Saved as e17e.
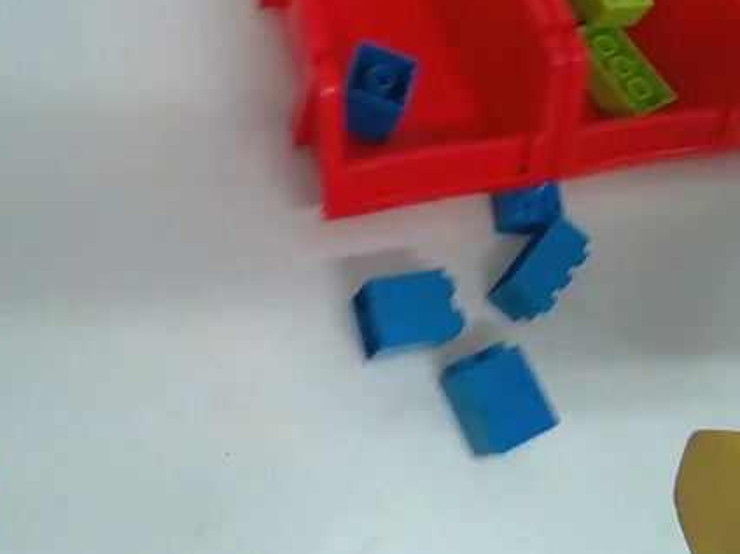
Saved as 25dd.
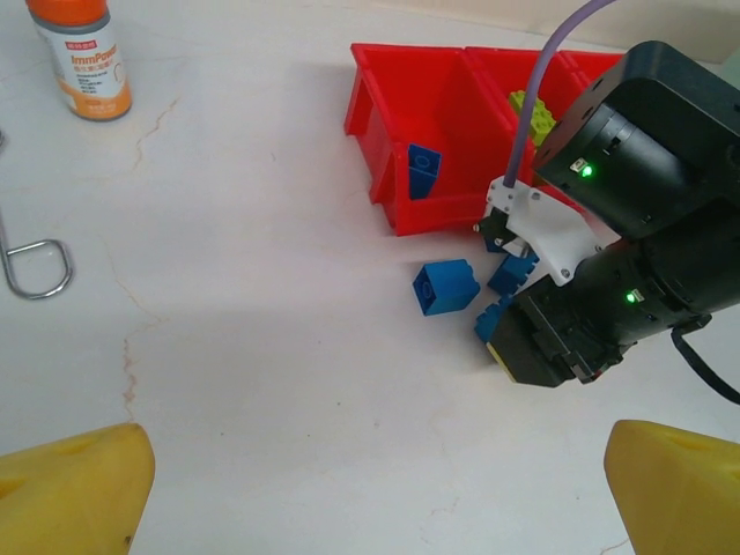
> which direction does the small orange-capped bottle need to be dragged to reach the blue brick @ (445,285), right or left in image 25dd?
right
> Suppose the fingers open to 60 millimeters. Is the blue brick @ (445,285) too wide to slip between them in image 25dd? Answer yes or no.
no
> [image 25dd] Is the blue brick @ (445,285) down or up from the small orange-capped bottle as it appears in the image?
down
